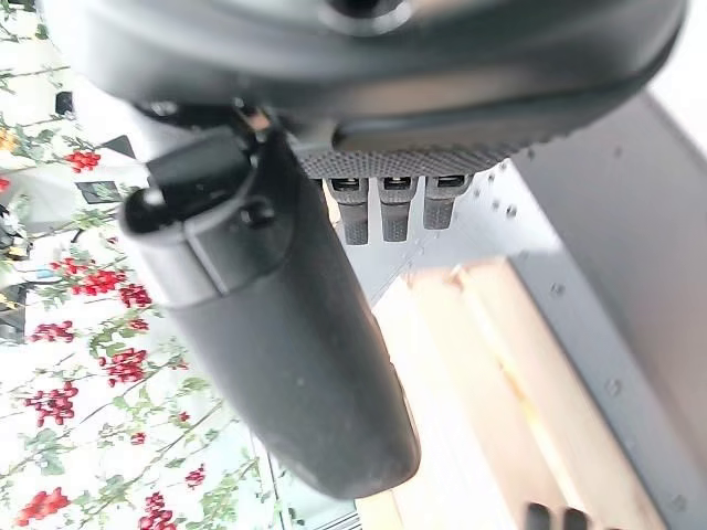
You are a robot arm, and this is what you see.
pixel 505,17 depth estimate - 4 centimetres
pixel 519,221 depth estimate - 33 centimetres
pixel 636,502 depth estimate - 26 centimetres
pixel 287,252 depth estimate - 6 centimetres
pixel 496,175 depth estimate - 35 centimetres
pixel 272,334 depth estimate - 6 centimetres
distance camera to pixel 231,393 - 7 centimetres
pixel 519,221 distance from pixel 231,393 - 34 centimetres
